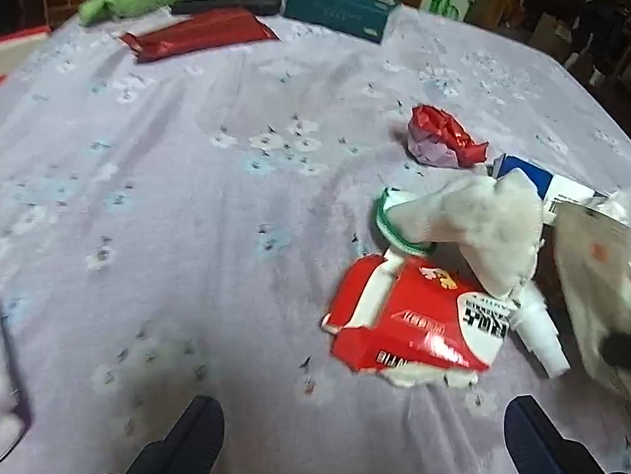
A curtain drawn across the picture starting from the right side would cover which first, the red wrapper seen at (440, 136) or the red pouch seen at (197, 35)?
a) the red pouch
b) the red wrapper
b) the red wrapper
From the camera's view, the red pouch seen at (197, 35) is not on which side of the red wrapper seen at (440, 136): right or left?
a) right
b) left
a) right
